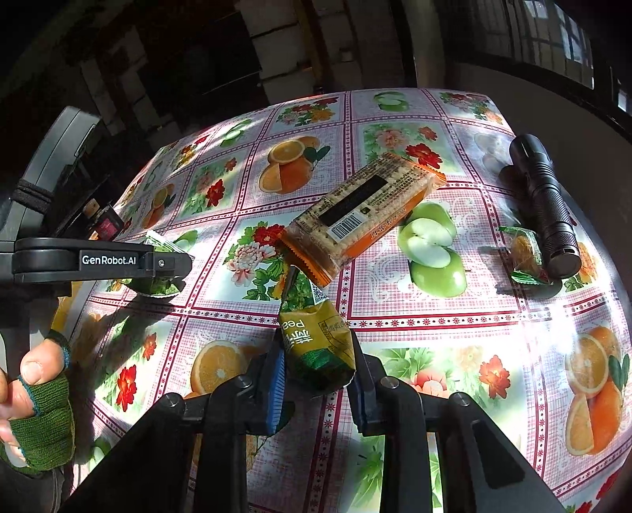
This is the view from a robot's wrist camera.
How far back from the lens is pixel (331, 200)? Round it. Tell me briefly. About 19 centimeters.
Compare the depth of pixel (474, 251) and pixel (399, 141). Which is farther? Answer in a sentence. Pixel (399, 141) lies farther out.
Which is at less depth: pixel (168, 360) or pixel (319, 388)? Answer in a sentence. Pixel (319, 388) is closer.
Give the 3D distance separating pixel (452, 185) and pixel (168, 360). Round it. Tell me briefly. Estimated: 28 centimeters.
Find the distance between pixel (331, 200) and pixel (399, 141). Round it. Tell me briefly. Roughly 11 centimeters.
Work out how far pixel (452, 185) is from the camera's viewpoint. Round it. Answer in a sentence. It's 18 centimeters away.
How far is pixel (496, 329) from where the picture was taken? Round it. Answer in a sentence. It's 11 centimeters away.
